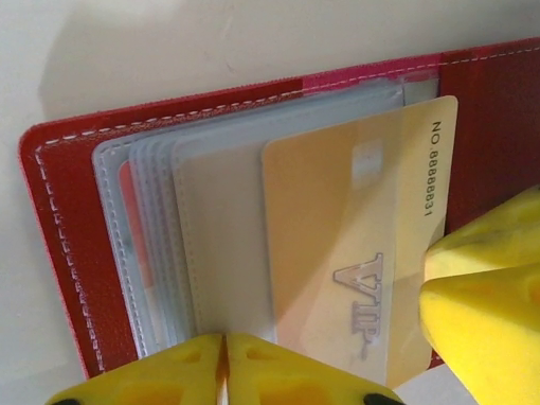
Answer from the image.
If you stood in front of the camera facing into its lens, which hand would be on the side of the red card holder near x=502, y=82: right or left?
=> Left
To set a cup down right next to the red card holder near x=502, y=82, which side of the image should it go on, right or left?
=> Right
